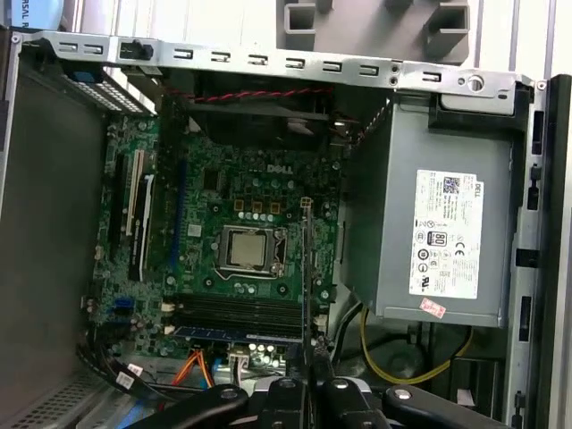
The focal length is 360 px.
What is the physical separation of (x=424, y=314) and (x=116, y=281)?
11.64 inches

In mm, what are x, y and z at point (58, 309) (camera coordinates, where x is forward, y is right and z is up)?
(316, -204, -81)

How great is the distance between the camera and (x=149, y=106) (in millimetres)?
338

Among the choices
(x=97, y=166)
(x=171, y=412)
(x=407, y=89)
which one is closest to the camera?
(x=171, y=412)

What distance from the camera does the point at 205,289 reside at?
1.187 feet

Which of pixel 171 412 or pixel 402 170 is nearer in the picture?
pixel 171 412

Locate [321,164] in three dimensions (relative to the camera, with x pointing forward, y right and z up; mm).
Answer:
(366, 38, 56)

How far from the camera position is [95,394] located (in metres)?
0.313

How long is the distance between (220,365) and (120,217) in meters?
0.177

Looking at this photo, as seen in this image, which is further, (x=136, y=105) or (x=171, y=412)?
(x=136, y=105)

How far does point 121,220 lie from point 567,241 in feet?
1.193

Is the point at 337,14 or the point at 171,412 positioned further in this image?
the point at 337,14

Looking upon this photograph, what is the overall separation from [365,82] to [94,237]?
0.304 meters

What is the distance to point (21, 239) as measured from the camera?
26.5cm

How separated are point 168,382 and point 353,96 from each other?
305 millimetres

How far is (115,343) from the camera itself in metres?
0.356

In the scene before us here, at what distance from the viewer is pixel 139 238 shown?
0.958ft

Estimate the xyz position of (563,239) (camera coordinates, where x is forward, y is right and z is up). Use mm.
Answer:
(206, 164, -12)

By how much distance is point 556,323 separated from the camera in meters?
0.202

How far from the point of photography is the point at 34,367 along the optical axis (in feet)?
0.954

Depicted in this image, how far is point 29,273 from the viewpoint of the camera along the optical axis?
27.6 cm

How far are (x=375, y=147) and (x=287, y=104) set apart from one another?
0.079 m

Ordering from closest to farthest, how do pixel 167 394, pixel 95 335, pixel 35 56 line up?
pixel 35 56 → pixel 167 394 → pixel 95 335
